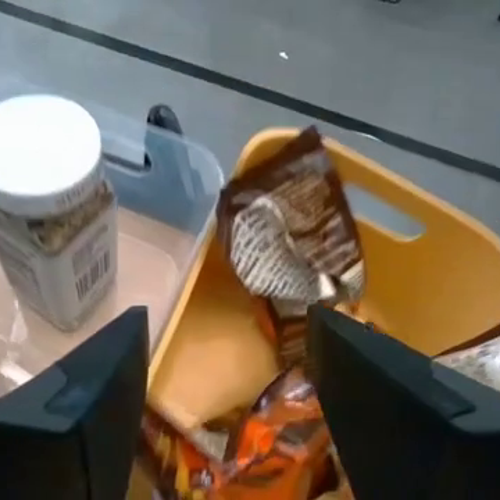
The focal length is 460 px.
Which way is the yellow bin near (442, 264), left or right of the gripper jaws? Tell me briefly.
=> My answer: right.
Give me the depth of the yellow bin near (442, 264). Tell me briefly.
=> 21.3 cm.
